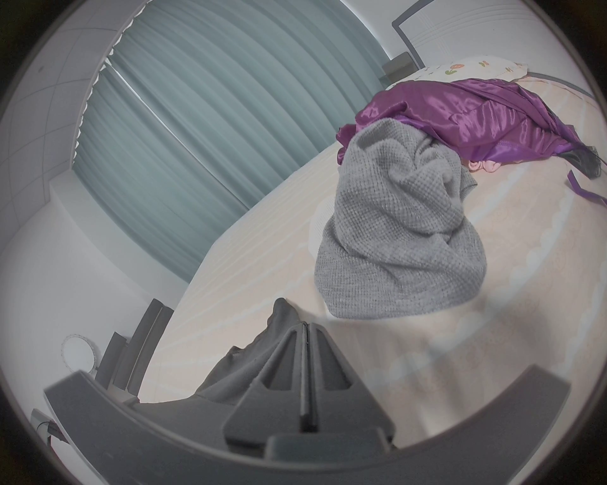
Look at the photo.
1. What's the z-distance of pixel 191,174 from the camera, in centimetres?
124.6 cm.
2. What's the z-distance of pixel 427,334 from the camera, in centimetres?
9.5 cm.
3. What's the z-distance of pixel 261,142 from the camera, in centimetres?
113.3 cm.
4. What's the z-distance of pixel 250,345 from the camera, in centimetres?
19.2 cm.
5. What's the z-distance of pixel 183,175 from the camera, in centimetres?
124.5 cm.
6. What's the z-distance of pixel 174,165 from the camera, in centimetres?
118.5 cm.
